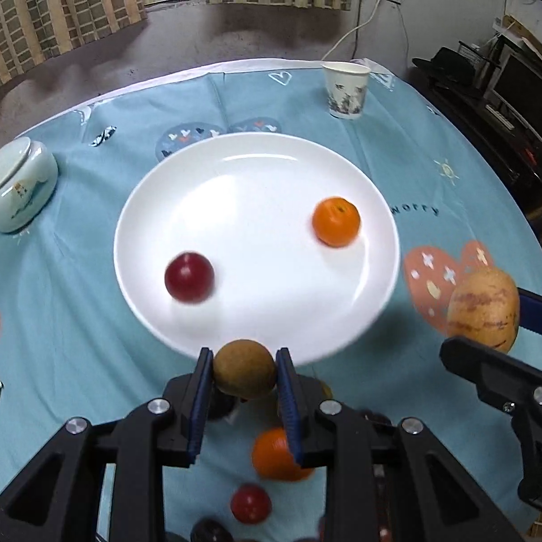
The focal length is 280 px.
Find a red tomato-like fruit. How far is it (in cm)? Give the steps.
Position in the image: (189, 274)
Opposite edges: (189, 251), (189, 303)
Size in the image = 303 - 251 = 52 px
Physical size ~ 3.9 cm
Depth = focal length * physical size / size in the image = 280 * 3.9 / 52 = 21.0 cm
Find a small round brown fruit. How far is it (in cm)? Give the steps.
Position in the image: (244, 367)
Opposite edges: (244, 339), (244, 399)
Size in the image = 399 - 339 = 60 px
Physical size ~ 2.5 cm
Depth = focal length * physical size / size in the image = 280 * 2.5 / 60 = 11.7 cm
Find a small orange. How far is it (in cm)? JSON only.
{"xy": [336, 219], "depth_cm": 22.0}
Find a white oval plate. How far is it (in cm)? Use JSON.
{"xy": [237, 199], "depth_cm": 27.1}
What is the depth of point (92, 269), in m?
0.246
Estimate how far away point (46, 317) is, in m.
0.225
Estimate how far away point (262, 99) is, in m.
0.356
